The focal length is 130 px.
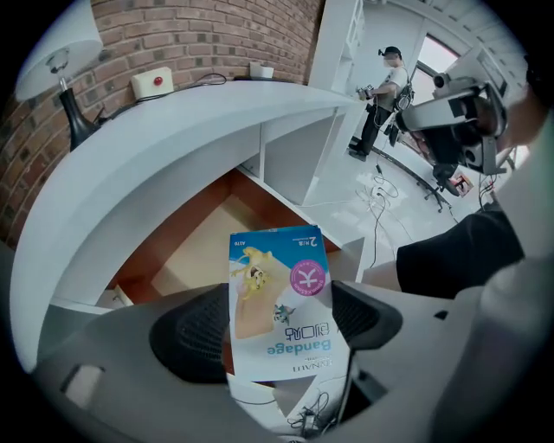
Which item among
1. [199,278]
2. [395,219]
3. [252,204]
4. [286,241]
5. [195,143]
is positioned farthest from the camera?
[395,219]

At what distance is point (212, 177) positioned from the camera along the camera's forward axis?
0.145m

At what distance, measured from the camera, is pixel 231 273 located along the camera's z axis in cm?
9.4

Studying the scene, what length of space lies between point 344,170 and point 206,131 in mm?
1619

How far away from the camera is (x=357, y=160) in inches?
63.41

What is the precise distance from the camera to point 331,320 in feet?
0.251

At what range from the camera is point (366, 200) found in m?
1.160

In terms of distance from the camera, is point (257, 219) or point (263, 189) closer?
point (263, 189)

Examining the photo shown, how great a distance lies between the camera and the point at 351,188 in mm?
1219

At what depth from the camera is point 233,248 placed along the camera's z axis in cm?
10.1

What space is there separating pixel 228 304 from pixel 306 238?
77 mm

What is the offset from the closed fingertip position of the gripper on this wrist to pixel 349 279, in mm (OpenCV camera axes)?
(100, 40, 67)

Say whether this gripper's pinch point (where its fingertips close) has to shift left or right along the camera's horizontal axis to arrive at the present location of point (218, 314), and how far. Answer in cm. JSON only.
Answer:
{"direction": "left", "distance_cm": 4.5}

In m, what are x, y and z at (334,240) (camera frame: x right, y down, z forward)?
(0.114, 0.042, 0.254)

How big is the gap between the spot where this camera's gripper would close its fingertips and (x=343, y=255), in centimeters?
16.9

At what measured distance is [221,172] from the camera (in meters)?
0.153

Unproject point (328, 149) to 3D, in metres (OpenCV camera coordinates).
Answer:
(0.369, -0.525, 0.871)

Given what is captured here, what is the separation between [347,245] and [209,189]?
0.289 meters

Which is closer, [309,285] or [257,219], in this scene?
[309,285]

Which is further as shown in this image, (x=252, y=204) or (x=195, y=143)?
(x=252, y=204)

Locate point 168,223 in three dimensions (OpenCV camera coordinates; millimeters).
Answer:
(-177, 7, 173)

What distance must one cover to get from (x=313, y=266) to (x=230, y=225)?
23.7cm

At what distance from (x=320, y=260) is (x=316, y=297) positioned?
0.092 feet

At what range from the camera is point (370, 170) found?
1.526m

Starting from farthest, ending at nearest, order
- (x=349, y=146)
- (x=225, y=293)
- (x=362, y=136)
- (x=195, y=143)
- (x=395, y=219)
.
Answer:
(x=349, y=146) → (x=362, y=136) → (x=395, y=219) → (x=225, y=293) → (x=195, y=143)

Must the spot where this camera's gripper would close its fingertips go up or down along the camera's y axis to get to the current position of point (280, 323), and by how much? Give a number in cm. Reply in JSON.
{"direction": "down", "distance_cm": 2.0}

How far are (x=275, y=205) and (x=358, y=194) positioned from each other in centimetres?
125.2
